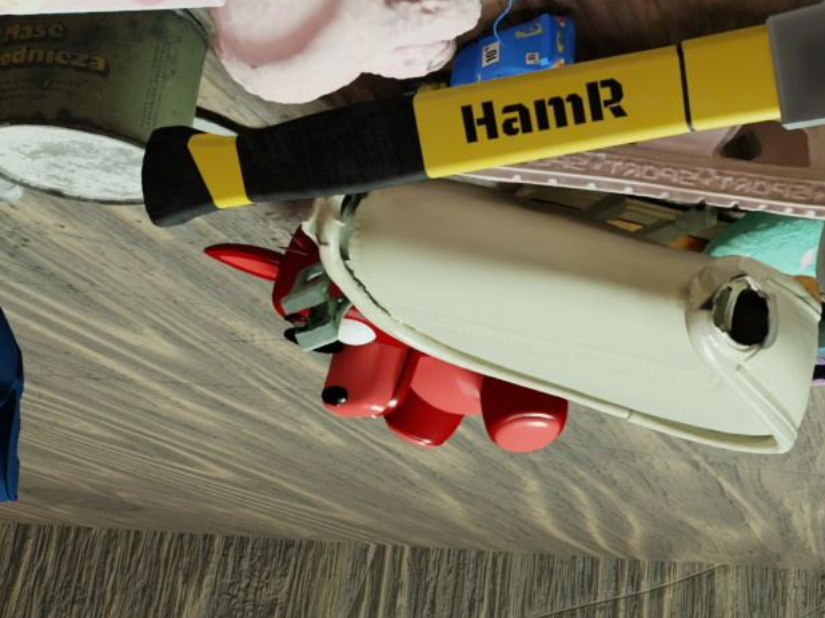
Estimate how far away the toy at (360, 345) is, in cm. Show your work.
Endpoints: (211, 245), (530, 451)
Actual size ≈ 22.8 cm
Size in pixels = √((530 − 211)² + (451 − 245)²) = 380 px
Focal length ≈ 1220 px
Distance from the camera = focal length × actual size / size in pixels = 1220 × 22.8 / 380 = 73.2 cm
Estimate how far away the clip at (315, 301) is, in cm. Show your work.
Endpoints: (295, 279), (338, 341)
Actual size ≈ 3.6 cm
Size in pixels = √((338 − 295)² + (341 − 279)²) = 75 px
Distance from the camera = focal length × actual size / size in pixels = 1220 × 3.6 / 75 = 58.6 cm
